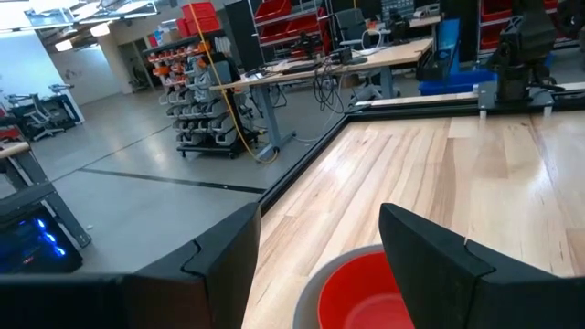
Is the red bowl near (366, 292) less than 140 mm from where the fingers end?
Nope.

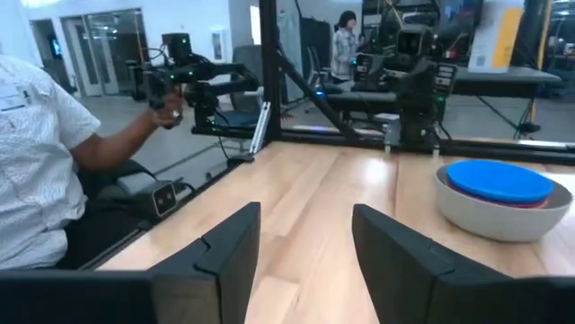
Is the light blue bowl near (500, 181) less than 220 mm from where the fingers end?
Nope.

